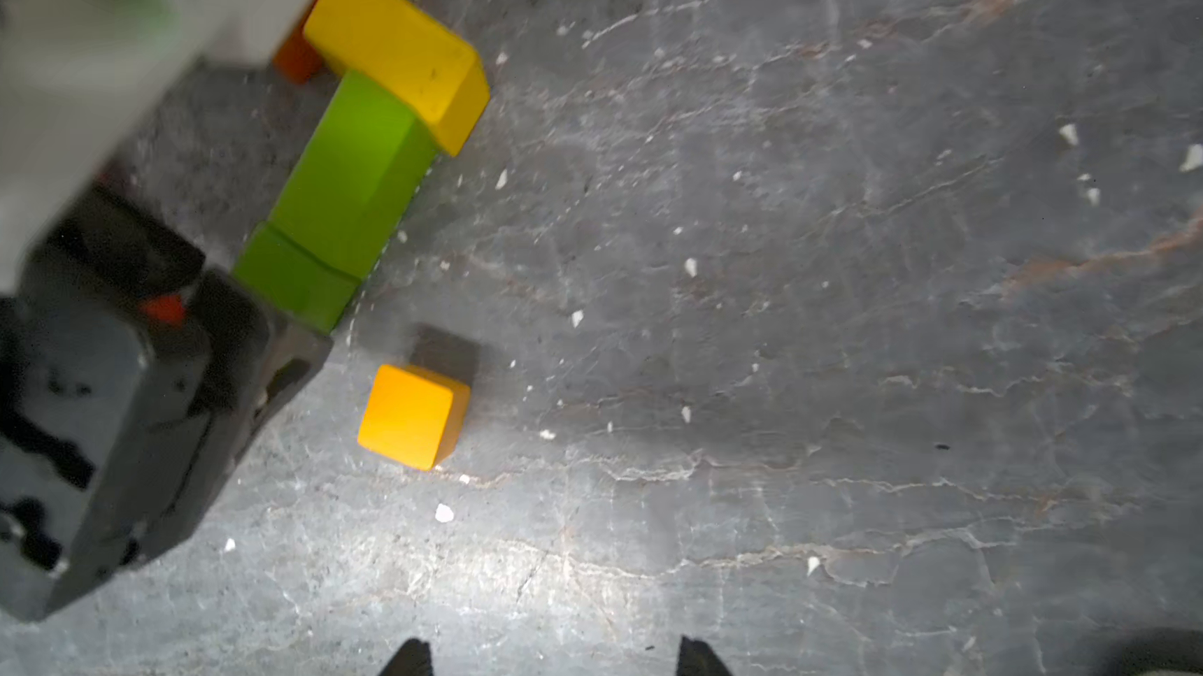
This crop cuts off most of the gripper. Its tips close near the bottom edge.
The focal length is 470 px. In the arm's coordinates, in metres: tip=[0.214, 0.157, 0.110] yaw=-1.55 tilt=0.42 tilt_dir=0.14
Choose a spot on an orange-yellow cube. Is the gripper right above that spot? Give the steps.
Orange-yellow cube: at (419, 401)
Where the gripper would land: (582, 508)
Offset right in the image ≈ -0.058 m
Offset up in the image ≈ 0.044 m
Image right, in the arm's axes = (cos(yaw), sin(yaw)) = (cos(-1.55), sin(-1.55)) = (0.021, -1.000)
Image up, in the arm's axes = (-sin(yaw), cos(yaw)) = (1.000, 0.021)
Move = offset right × image right + offset up × image up = -0.058 × (0.021, -1.000) + 0.044 × (1.000, 0.021) = (0.043, 0.059) m
Target = tip + move = (0.214, 0.157) + (0.043, 0.059) = (0.257, 0.216) m
Distance to move = √(0.043² + 0.059²) = 0.073 m
Lined up (within 0.02 m)? 0.073 ≥ 0.02, so no
